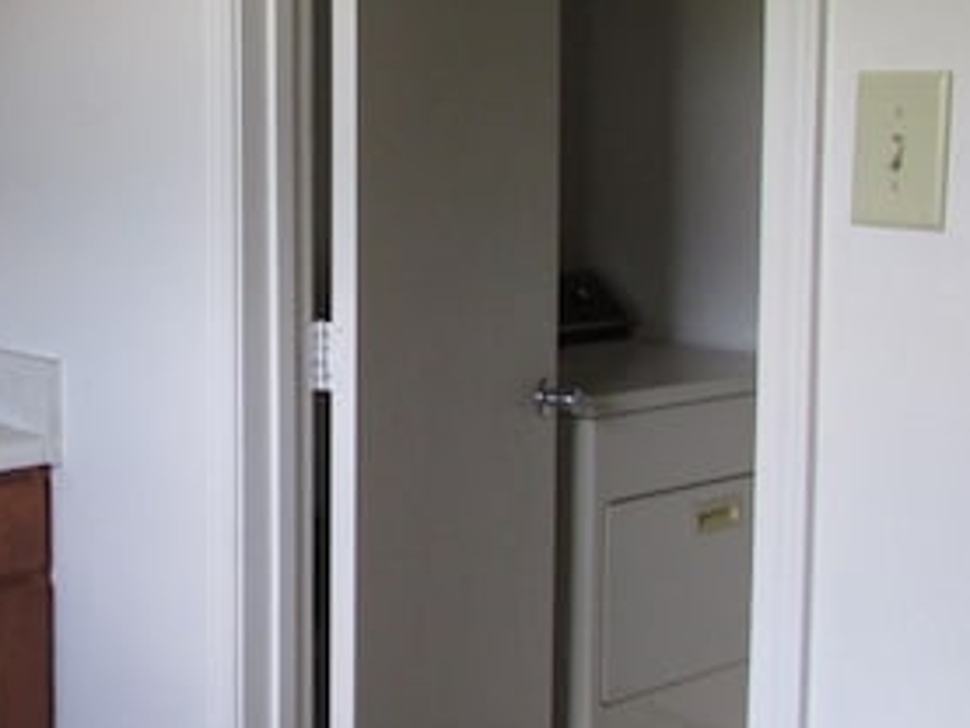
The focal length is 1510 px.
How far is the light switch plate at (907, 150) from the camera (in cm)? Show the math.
Opposite edges: (904, 69), (896, 230)
Actual size ≈ 12.9 cm
Size in the image = √((904 − 896)² + (230 − 69)²) = 161 px
Depth = focal length × actual size / size in the image = 1510 × 12.9 / 161 = 121.0 cm
